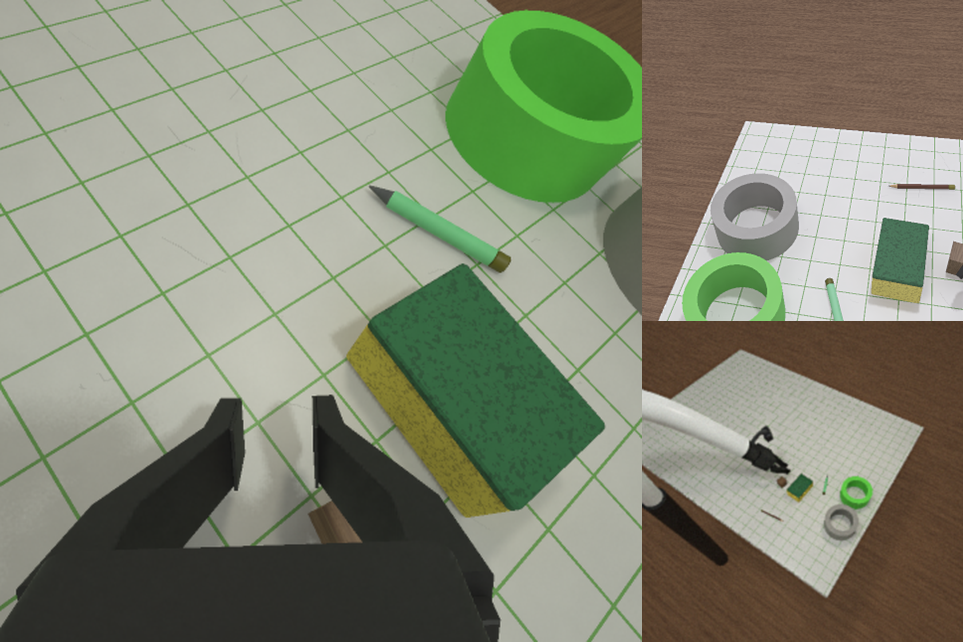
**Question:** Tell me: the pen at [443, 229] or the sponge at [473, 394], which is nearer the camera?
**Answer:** the sponge

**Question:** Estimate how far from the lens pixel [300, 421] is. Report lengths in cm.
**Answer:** 21.0 centimeters

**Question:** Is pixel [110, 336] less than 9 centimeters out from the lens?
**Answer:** no

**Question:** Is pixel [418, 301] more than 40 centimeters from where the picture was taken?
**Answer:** no

